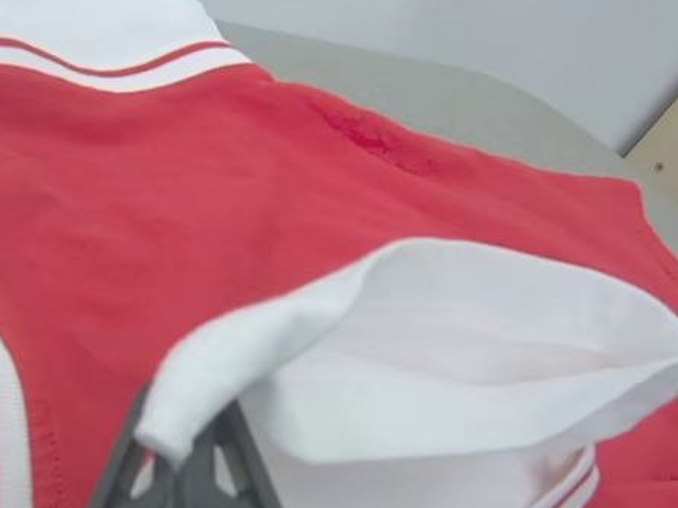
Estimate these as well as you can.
Please tell me the depth of point (488, 149) as seen from the camera. Give it in mm.
Answer:
It's roughly 500 mm from the lens.
How far back from the lens is point (241, 233)? Give it in mm.
Answer:
Around 230 mm.
Distance, point (241, 233) to point (563, 17)? Give it in mm.
Answer:
Roughly 776 mm.
Camera distance of point (231, 256)? Give it in mm.
Answer:
Point (231, 256) sits about 218 mm away.
nearer the camera? point (501, 121) or point (603, 91)
Answer:
Looks like point (501, 121).
how far between point (488, 149) and point (501, 121)
Give it in mm.
Answer:
About 86 mm apart.
Checking: how far is point (563, 17) from my camera right now? Give it in mm.
Answer:
About 917 mm from the camera.
